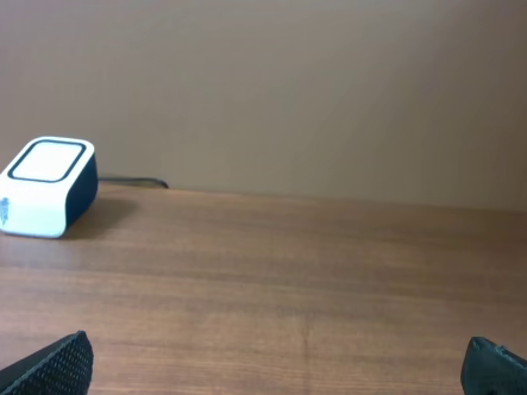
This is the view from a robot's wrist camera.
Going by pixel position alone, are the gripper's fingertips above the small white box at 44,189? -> no
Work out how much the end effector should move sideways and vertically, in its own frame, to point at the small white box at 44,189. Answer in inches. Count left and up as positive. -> +10.7, -3.5
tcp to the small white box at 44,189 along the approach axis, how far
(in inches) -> 13.4
